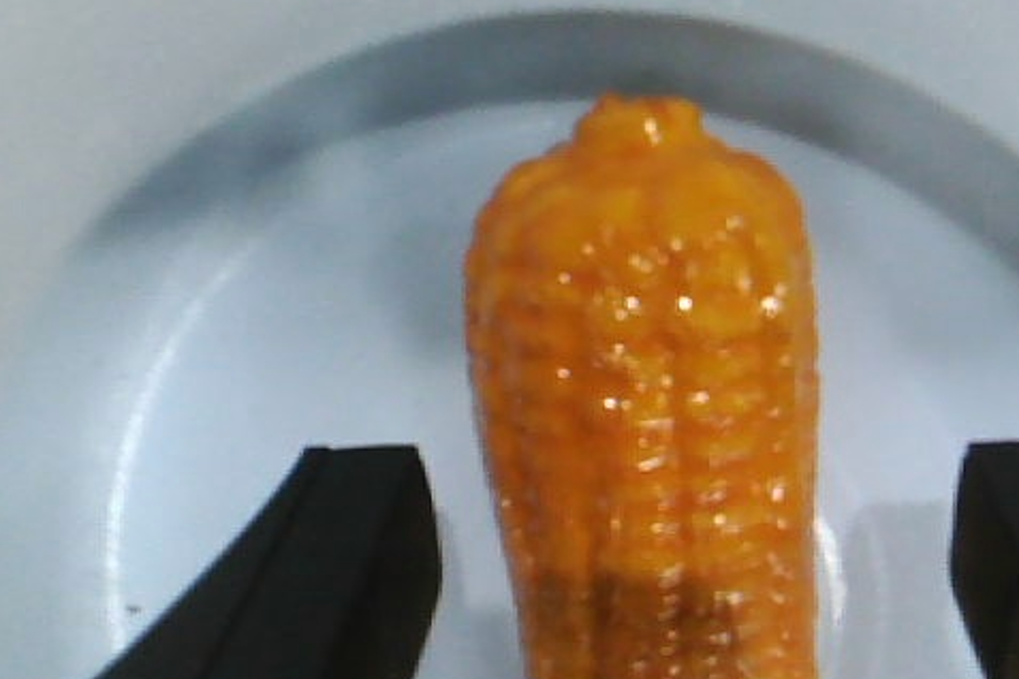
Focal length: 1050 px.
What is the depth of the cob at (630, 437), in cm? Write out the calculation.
Physical size ≈ 3.9 cm
Opposite edges: (483, 437), (817, 437)
Apparent size = 817 − 483 = 334 px
Depth = focal length × physical size ÷ apparent size = 1050 × 3.9 ÷ 334 = 12.3 cm
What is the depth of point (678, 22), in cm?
14.6
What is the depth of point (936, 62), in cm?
14.7
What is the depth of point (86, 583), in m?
0.159
